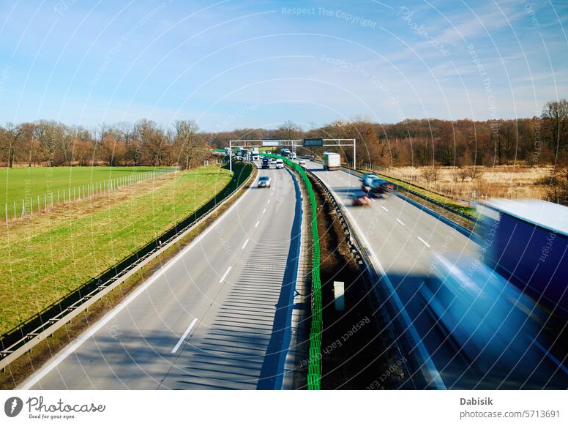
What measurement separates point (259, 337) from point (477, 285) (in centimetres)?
772

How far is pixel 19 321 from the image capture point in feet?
53.8

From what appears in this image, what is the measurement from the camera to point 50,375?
11889 mm

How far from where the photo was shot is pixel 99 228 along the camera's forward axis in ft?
112

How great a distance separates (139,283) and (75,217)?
912 inches

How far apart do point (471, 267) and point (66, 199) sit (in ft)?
159

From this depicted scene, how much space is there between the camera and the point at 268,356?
13.1 metres

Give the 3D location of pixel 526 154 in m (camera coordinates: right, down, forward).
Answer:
(29.22, -7.01, 49.05)

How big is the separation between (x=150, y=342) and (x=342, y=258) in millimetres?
11987

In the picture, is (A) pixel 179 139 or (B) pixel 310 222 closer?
(B) pixel 310 222

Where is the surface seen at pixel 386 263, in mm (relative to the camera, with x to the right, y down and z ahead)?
(5370, 2657, 21239)

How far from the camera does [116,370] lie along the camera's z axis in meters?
12.0

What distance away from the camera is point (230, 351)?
43.7ft

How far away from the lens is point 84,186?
63.7 meters

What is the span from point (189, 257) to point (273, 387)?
1444cm

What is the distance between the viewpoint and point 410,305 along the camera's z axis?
52.0 feet

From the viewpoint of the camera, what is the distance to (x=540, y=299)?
13.8m

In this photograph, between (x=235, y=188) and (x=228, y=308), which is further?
(x=235, y=188)

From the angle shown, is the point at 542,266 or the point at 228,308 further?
the point at 228,308

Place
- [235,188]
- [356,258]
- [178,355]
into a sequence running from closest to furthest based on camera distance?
[178,355], [356,258], [235,188]

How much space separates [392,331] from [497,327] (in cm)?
333

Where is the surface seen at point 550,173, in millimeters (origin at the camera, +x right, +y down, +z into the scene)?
(26827, -3948, 41068)

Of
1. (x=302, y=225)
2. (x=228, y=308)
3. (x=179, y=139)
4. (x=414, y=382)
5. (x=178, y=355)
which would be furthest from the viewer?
(x=179, y=139)
